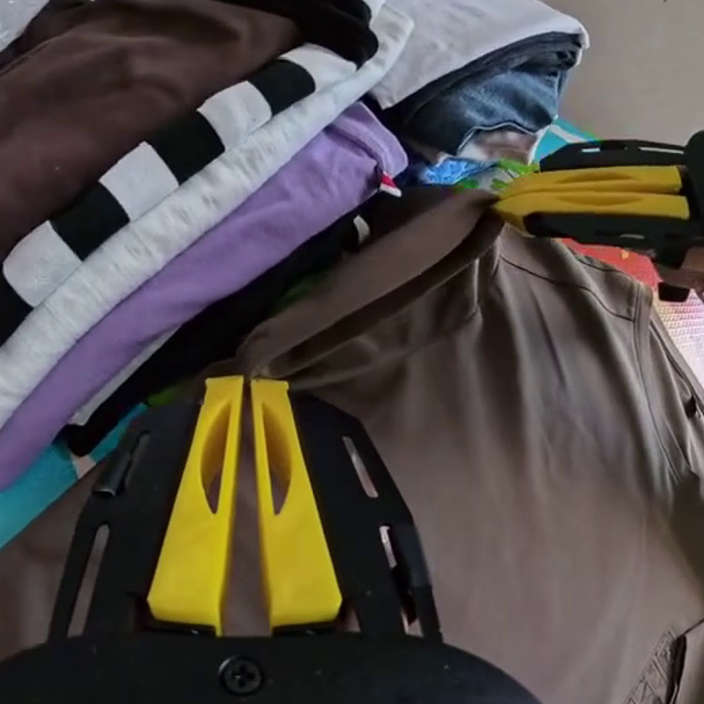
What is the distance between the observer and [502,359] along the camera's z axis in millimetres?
299

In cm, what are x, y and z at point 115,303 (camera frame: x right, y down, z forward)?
(-13.6, -3.0, 19.1)

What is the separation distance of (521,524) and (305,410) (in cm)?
22.4

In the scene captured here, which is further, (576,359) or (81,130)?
(576,359)

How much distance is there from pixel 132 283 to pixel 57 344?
0.186 ft

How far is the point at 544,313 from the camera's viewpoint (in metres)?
0.333

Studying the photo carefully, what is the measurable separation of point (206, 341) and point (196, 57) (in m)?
0.196

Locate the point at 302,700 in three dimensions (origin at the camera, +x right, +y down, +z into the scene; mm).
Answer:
(-3, 49, 40)

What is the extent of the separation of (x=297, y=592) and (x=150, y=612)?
0.028 m

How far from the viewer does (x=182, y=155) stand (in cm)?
18.5

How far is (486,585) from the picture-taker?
0.226 metres

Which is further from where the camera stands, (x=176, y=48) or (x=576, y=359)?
(x=576, y=359)

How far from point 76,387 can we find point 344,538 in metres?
0.200

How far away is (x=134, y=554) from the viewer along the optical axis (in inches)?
2.28

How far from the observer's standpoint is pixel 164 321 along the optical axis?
20.7 centimetres

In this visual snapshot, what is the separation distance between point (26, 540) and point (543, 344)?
0.429m

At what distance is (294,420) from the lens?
101 millimetres

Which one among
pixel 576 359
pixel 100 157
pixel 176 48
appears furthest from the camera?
pixel 576 359

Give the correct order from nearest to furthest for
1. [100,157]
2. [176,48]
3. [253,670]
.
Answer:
[253,670], [100,157], [176,48]

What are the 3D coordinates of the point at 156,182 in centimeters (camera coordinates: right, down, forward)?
(-10.4, -9.8, 18.1)

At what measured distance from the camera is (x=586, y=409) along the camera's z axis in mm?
304

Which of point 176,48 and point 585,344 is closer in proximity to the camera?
point 176,48

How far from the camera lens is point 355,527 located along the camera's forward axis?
0.247 feet
